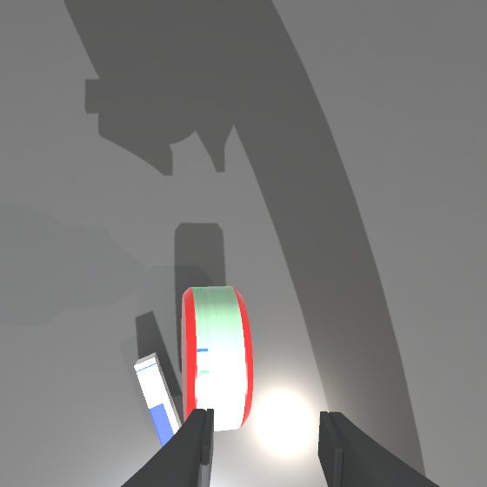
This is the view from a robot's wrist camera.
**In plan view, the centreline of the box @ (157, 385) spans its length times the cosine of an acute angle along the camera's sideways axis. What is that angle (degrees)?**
68 deg

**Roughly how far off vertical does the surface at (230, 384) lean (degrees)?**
74 deg

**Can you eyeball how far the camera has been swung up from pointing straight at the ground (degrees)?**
16 deg

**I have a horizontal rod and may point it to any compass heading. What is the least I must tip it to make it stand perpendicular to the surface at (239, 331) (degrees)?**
67 deg

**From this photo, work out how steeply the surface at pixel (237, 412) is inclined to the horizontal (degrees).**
39 deg

